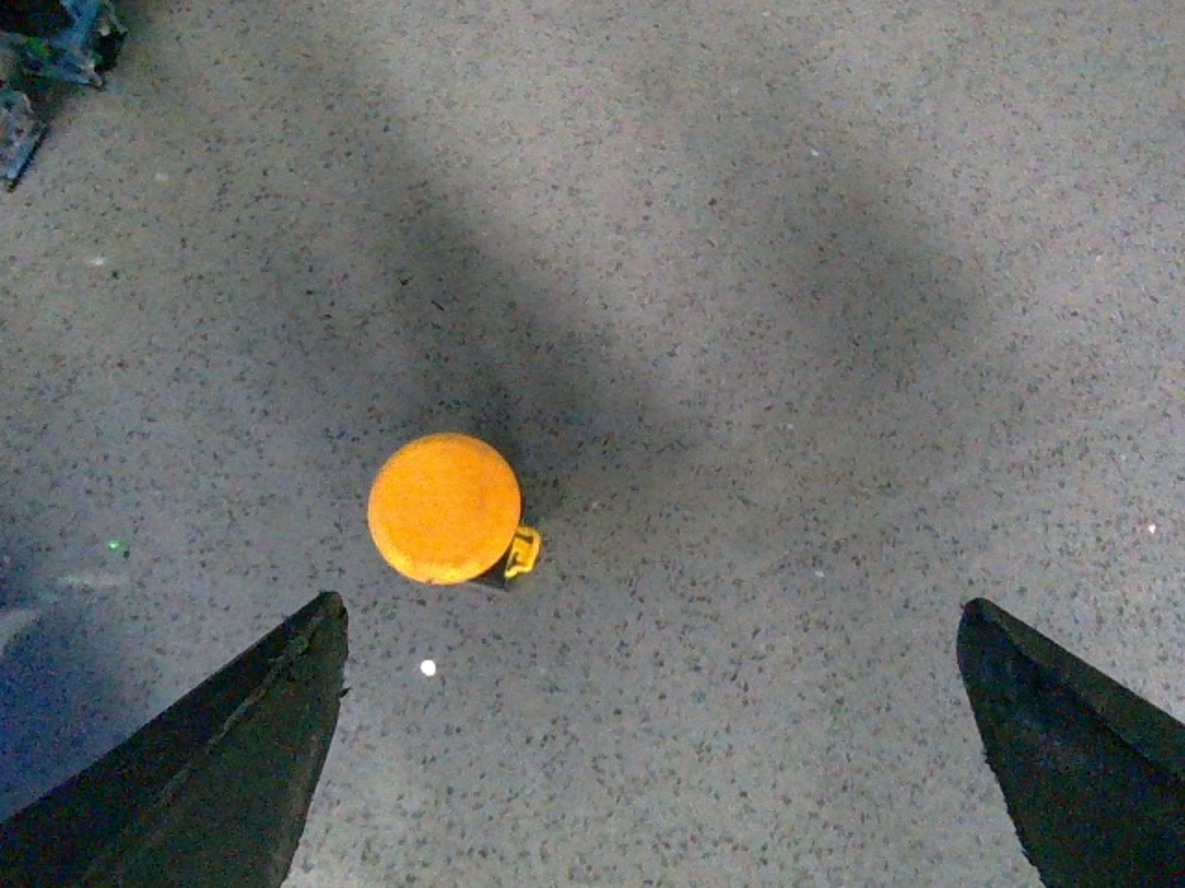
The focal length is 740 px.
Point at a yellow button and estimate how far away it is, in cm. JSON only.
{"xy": [447, 500], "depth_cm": 18.4}
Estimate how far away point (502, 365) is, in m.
0.274
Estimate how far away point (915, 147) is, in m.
0.311
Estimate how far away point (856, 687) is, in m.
0.251
